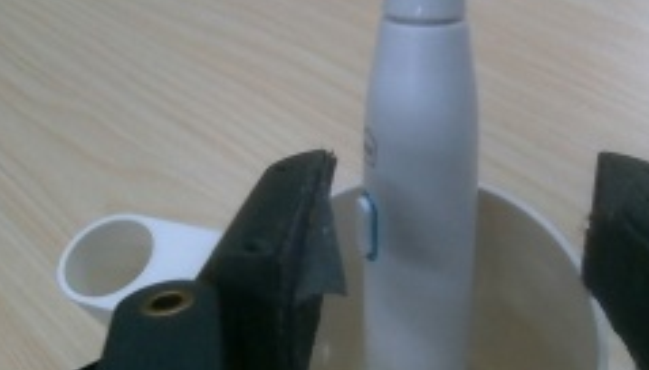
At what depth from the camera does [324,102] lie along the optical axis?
0.959ft

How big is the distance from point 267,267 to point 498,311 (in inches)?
4.03

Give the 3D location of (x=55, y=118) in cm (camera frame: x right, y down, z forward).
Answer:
(-13.4, -3.4, 31.6)

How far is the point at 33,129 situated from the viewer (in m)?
0.31

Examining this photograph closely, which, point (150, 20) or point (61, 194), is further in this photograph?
point (150, 20)

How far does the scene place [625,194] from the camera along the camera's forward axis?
0.264 feet

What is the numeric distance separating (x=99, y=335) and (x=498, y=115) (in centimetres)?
19.1

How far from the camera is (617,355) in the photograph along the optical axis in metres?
0.20

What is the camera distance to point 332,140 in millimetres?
278

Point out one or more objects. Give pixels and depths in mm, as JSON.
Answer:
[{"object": "toothbrush", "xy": [422, 142], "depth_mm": 108}, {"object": "cup", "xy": [520, 219], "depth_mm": 128}]

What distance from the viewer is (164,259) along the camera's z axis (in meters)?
0.14

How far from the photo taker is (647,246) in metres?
0.07

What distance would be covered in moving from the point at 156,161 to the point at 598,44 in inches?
8.93

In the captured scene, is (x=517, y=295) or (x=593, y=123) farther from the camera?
(x=593, y=123)

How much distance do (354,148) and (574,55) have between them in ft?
0.40

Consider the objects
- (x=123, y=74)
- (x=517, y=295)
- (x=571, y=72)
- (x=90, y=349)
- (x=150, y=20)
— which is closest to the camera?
(x=517, y=295)

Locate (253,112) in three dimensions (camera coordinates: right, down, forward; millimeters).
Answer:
(-34, -36, 296)

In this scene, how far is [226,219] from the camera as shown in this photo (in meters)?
0.26
